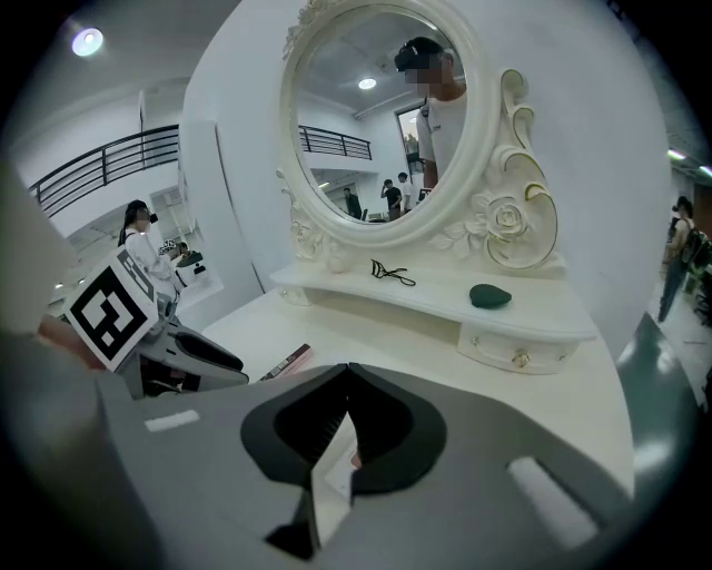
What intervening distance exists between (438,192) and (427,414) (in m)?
0.294

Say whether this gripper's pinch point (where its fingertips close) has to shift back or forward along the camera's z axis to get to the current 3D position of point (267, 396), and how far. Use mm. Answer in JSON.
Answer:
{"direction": "back", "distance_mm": 48}

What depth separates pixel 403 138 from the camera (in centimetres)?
286.8

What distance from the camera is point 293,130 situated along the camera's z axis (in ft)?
1.274

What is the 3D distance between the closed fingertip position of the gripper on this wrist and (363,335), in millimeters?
228

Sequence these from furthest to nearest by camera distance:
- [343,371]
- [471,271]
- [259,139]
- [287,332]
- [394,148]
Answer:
[394,148] > [259,139] > [287,332] > [471,271] > [343,371]

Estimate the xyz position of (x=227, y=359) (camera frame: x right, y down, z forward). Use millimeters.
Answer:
(-163, 102, 178)

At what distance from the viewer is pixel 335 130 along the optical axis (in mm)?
3174

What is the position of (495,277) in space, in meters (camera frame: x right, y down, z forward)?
(0.240, -0.005, 0.231)

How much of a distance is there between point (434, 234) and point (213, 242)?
120.7 centimetres

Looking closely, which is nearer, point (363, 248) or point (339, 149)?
point (363, 248)

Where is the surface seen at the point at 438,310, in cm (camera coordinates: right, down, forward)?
(11.7, 3.9, 21.1)

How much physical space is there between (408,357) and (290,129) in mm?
652

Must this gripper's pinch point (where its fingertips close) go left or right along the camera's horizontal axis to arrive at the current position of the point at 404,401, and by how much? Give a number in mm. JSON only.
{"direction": "right", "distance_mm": 28}

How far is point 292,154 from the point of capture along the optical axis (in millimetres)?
420

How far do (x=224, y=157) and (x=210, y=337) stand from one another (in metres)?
1.092

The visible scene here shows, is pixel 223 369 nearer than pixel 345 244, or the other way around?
pixel 223 369

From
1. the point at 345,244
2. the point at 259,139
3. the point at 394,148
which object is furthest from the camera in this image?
the point at 394,148

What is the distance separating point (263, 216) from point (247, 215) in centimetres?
21.2

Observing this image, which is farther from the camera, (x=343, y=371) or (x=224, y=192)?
(x=224, y=192)

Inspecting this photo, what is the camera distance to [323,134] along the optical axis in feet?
10.457

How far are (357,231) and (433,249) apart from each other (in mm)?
171

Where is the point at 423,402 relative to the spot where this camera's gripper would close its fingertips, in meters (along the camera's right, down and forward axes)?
(0.036, -0.003, -0.050)

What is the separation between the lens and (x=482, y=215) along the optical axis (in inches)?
8.51

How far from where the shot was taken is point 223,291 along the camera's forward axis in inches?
37.62

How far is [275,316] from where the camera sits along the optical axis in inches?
18.29

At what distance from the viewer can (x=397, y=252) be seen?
1.131ft
